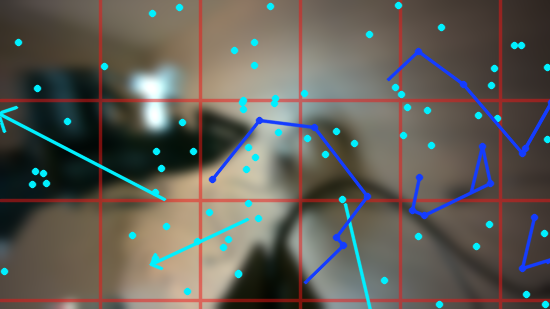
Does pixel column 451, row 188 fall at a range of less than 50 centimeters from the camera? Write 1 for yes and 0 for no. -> 1
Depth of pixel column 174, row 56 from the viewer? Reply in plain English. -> The distance from the camera to pixel column 174, row 56 comes out to 72.1 centimeters.
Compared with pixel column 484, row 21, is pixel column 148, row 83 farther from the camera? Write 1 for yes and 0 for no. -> 1
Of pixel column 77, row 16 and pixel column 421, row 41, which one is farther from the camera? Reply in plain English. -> Out of pixel column 421, row 41 and pixel column 77, row 16, the one further from the camera is pixel column 77, row 16.
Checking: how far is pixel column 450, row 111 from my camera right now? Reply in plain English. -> The z-distance from the camera to pixel column 450, row 111 is 28.3 centimeters.
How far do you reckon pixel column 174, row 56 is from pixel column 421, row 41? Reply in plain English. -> Measured point to point, pixel column 174, row 56 and pixel column 421, row 41 are 60.4 centimeters apart.
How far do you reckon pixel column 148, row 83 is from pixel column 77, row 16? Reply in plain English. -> Measured point to point, pixel column 148, row 83 and pixel column 77, row 16 are 56.2 centimeters apart.
